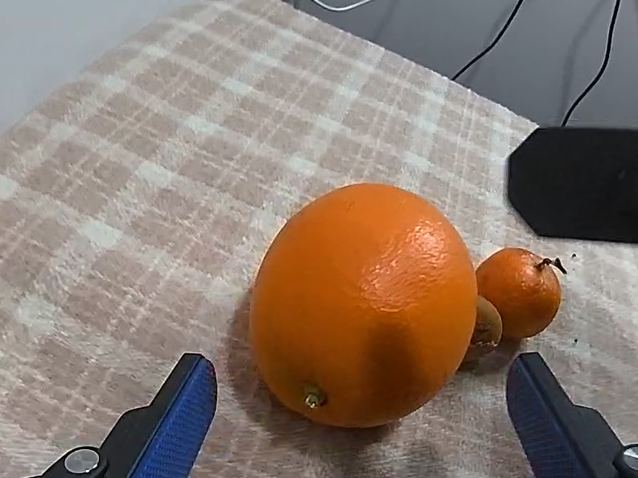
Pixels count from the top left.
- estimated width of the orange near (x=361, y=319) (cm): 6
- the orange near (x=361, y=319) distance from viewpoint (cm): 11
